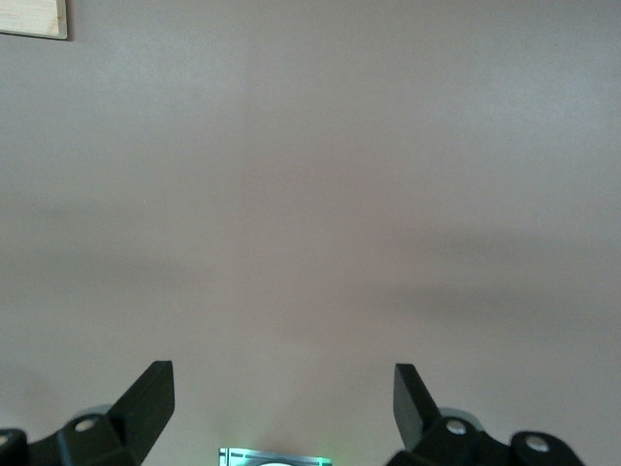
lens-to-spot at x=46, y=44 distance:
0.486 m
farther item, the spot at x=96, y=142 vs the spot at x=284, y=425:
The spot at x=284, y=425
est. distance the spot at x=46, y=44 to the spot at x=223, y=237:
0.339 m
